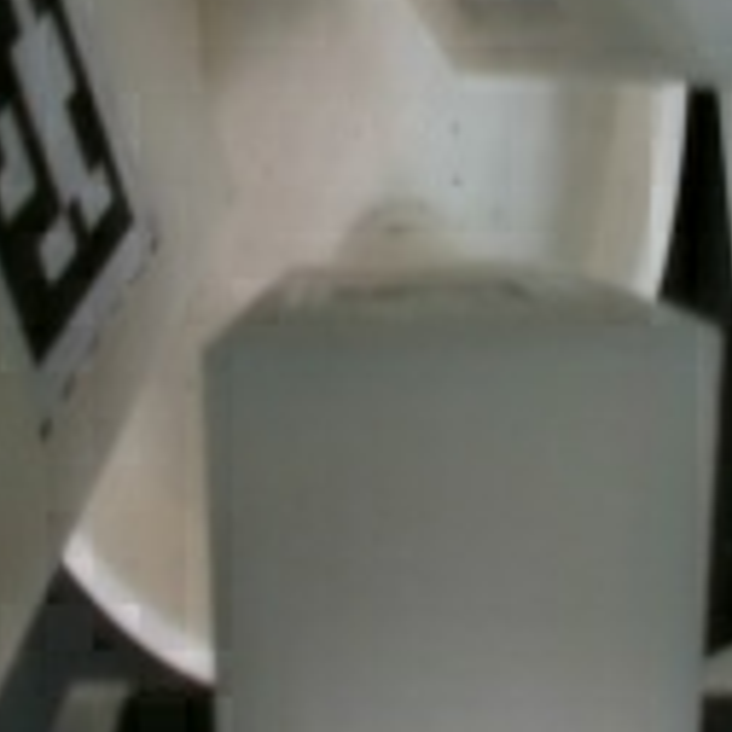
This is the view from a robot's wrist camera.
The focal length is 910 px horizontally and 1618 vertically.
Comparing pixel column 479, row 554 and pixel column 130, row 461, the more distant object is pixel column 130, row 461.
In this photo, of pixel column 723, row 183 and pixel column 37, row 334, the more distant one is pixel column 723, row 183.
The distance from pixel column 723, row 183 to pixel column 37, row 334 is 115mm.
